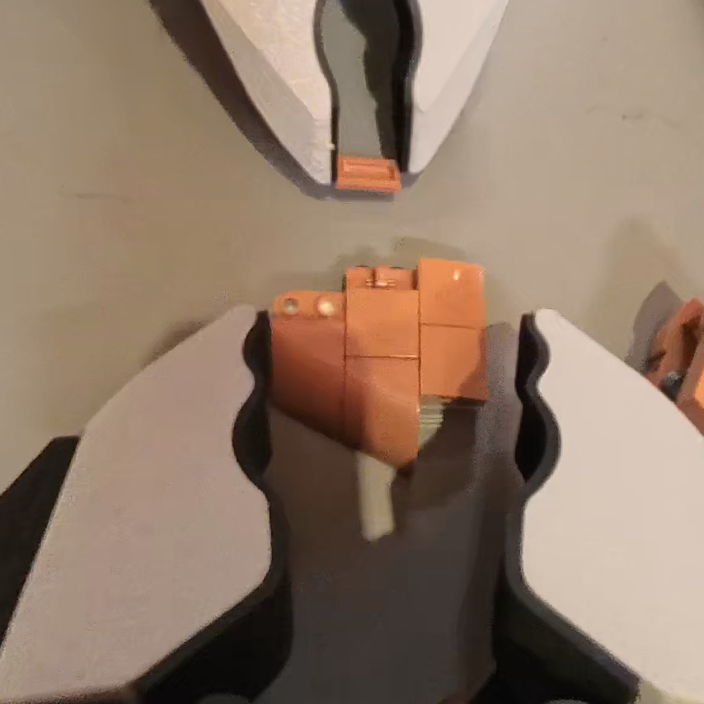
camera-to-point at (228, 474) distance: 8.7cm
nearest pick (the point at (330, 583), the point at (603, 228)): the point at (330, 583)
the point at (470, 183) z distance from camera: 17.3cm
